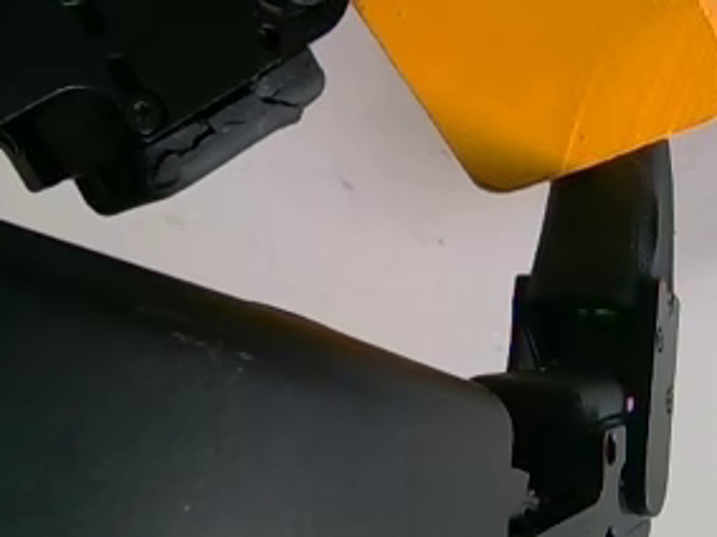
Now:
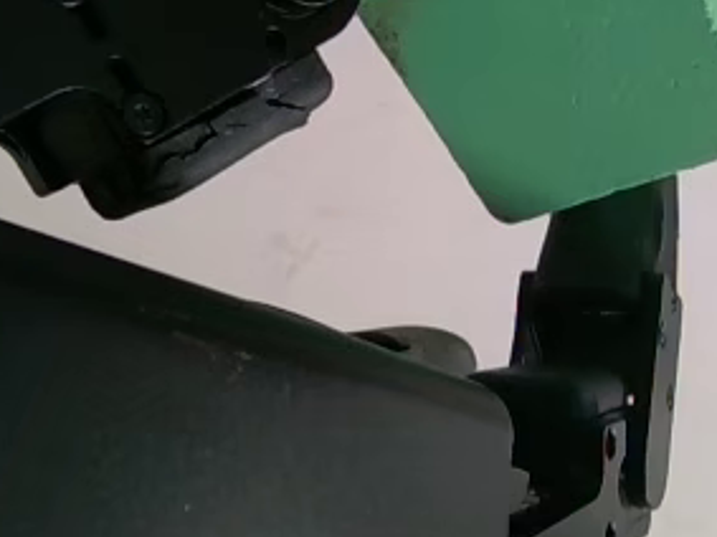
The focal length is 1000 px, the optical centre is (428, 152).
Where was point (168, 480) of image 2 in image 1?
on the gripper
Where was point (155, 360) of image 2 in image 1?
on the gripper
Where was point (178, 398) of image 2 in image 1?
on the gripper
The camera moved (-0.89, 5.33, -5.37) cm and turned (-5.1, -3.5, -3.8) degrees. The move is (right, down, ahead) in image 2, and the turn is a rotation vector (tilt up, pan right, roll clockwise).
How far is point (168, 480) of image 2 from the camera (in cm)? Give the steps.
In image 1: it moves with the camera, so can't triangulate
Depth by eye ≈ 6.5 cm
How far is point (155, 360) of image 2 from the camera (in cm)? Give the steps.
In image 1: it moves with the camera, so can't triangulate
Depth by eye ≈ 6.5 cm
